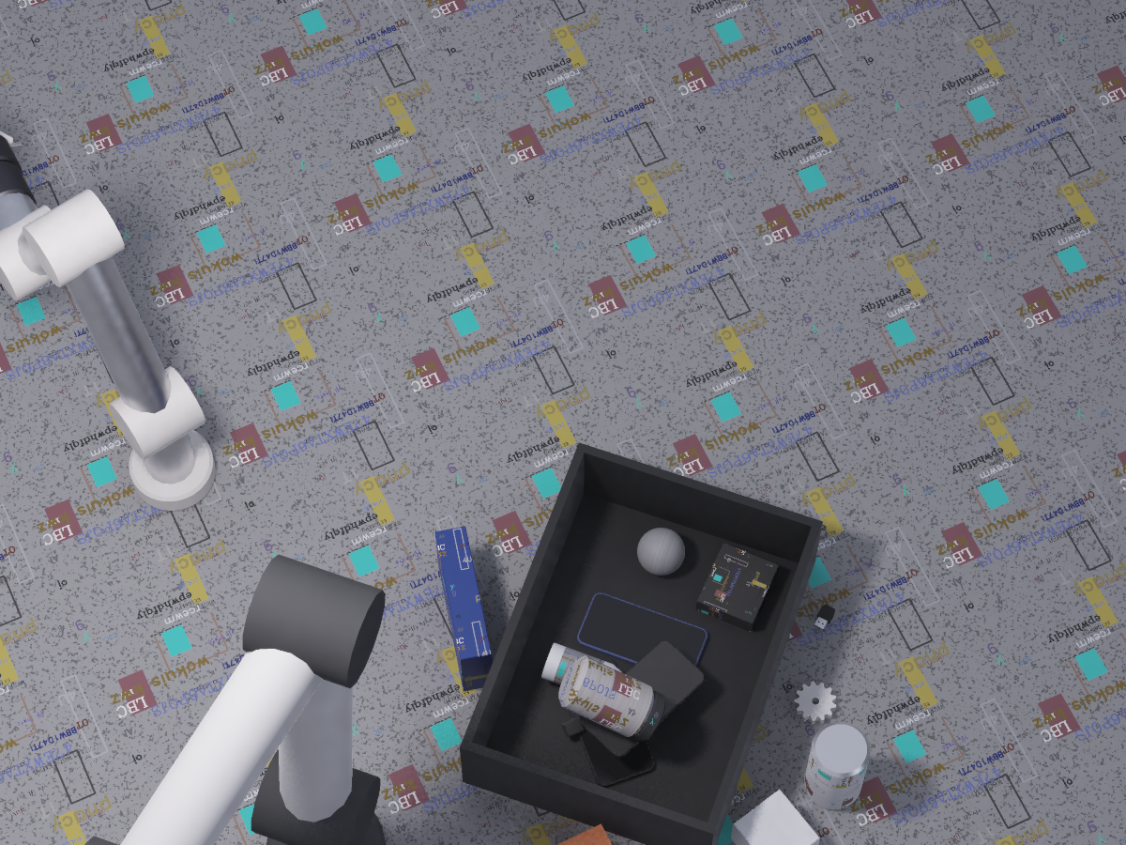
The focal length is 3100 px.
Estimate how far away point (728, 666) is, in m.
3.642
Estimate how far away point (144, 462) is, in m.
3.692
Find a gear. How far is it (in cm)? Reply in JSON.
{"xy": [812, 708], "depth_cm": 360.9}
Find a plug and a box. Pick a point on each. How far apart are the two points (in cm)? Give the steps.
Plug: at (824, 616), depth ≈ 366.2 cm
Box: at (737, 587), depth ≈ 365.4 cm
Difference across the image ≈ 10.9 cm
Depth difference = 366.2 - 365.4 = 0.8 cm
Distance = √(difference across the image² + depth difference²) = √(10.9² + 0.8²) = 10.9 cm
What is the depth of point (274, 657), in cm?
303.5
